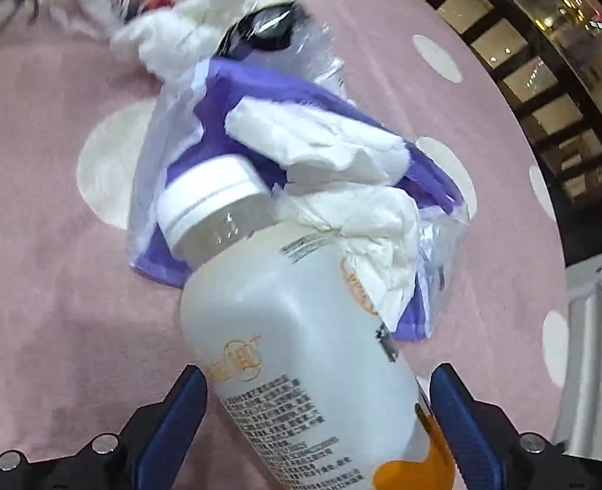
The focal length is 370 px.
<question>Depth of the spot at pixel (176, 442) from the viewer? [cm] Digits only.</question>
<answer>8.2</answer>
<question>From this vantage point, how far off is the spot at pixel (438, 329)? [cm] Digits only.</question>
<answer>19.8</answer>
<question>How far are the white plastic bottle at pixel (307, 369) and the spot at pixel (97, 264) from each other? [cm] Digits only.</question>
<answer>9.4</answer>
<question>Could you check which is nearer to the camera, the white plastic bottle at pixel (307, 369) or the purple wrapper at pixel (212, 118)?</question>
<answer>white plastic bottle</answer>
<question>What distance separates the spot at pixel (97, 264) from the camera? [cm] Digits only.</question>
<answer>13.0</answer>
